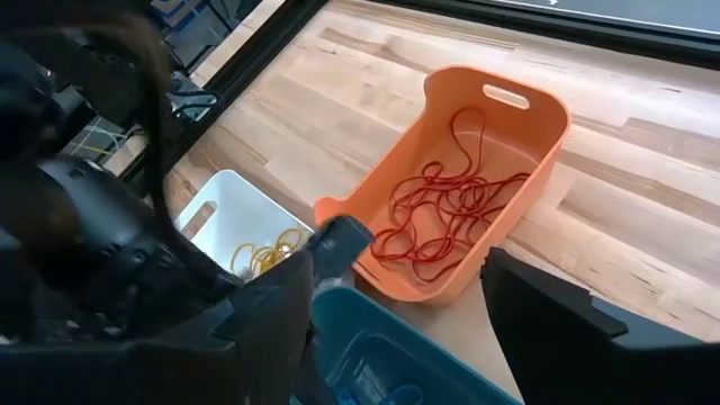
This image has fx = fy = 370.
L/R offset to the black frame rail at <676, 45> from the tips?
Options: left by 278 millimetres | right by 278 millimetres
right by 278 millimetres
Is it the teal basket at <380, 360> or the orange basket at <509, 119> that's closer to the gripper fingers?
Options: the teal basket | the orange basket
the teal basket
What's the left-right separation from the fingertips to the white basket at <249, 219>?
Options: right by 153 millimetres | left by 153 millimetres
left by 153 millimetres
Does the robot need to move its hand up or down, as its camera sees things, to point at the black frame rail at <676, 45>?
Options: up | down
up
Along the line the hand is pointing, how far ahead of the fingertips does the black frame rail at <676, 45> lie?
Options: 275 millimetres | 27 millimetres | 59 millimetres | 127 millimetres
275 millimetres
